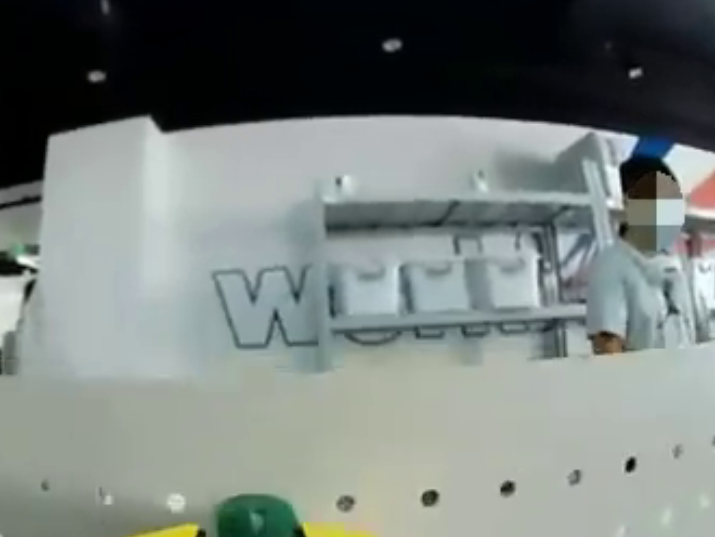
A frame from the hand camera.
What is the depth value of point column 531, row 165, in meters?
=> 2.907
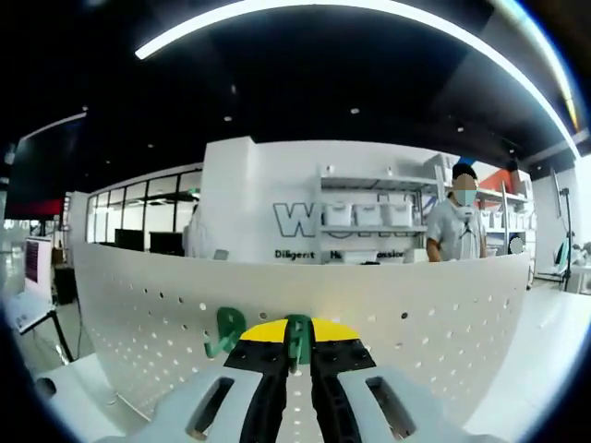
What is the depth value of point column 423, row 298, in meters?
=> 0.117
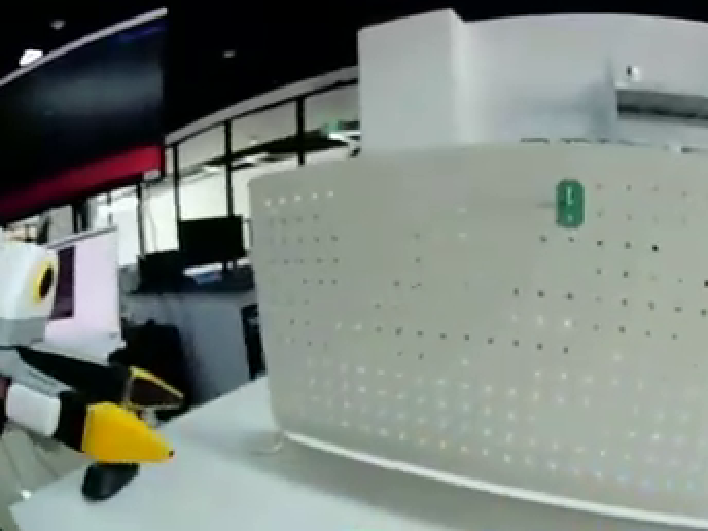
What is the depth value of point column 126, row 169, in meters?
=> 0.703
